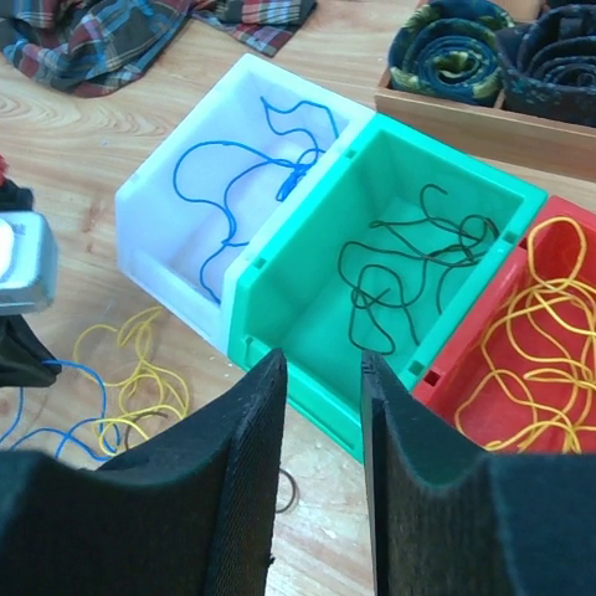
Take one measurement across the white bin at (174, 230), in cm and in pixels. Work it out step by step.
True size ≈ 18.3 cm
Opposite edges: (155, 297), (293, 75)
Size in the image = √((293 - 155)² + (297 - 75)²) = 261 px
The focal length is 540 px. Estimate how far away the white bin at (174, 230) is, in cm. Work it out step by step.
Distance = focal length × true size / size in the image = 540 × 18.3 / 261 = 37.9 cm
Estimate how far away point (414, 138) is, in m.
0.33
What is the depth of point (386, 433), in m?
0.09
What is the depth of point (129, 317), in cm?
41.6
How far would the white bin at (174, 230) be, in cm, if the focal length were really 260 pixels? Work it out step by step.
Distance = focal length × true size / size in the image = 260 × 18.3 / 261 = 18.2 cm
